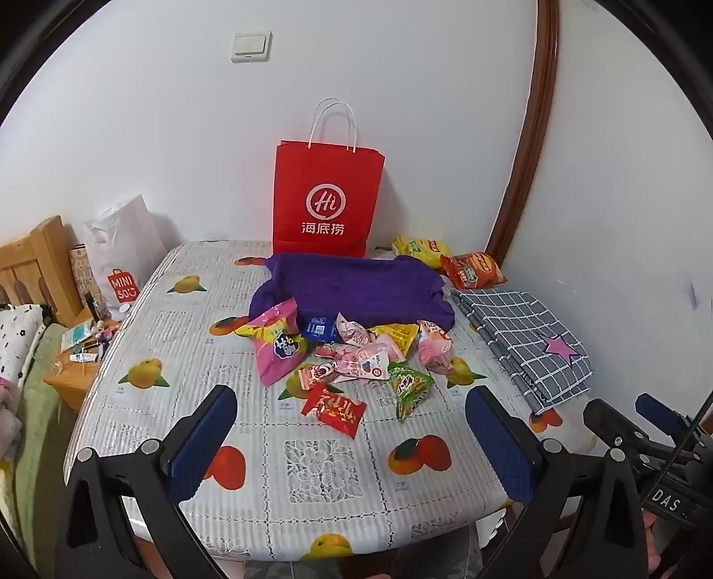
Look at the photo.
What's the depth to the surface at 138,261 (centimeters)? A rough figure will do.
51
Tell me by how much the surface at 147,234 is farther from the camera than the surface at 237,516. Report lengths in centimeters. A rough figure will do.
32
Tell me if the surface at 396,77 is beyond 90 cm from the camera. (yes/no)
No.
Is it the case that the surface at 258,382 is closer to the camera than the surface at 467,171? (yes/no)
Yes.
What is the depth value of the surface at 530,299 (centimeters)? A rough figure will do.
62
